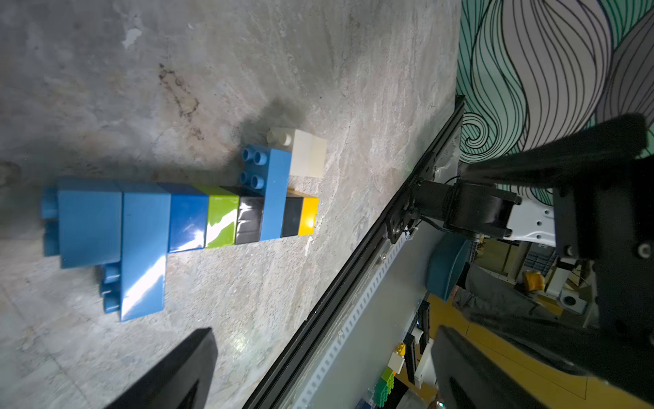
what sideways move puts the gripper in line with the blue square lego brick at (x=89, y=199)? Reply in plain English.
Taken left-right from the claw, the blue square lego brick at (x=89, y=199) is located 4.0 inches left.
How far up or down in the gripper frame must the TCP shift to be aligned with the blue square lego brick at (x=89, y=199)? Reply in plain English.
In the wrist camera image, the vertical offset of the blue square lego brick at (x=89, y=199) from the gripper's pointing line is 1.8 inches up.
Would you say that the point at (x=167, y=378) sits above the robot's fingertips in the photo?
No.
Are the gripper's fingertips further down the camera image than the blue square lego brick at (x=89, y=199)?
Yes.
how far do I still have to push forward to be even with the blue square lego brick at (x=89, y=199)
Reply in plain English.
The gripper's remaining advance to be level with the blue square lego brick at (x=89, y=199) is 1.1 inches.
